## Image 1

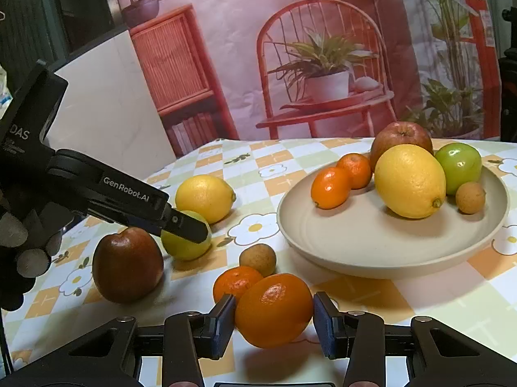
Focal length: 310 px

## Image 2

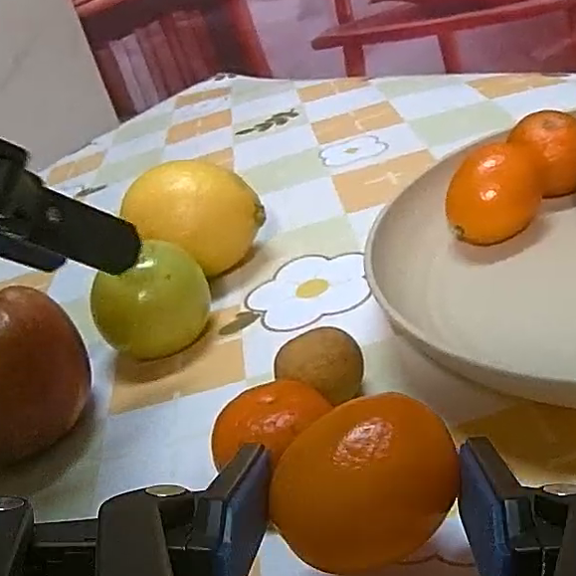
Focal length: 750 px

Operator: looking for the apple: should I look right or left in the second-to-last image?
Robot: right
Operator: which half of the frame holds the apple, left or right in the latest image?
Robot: left
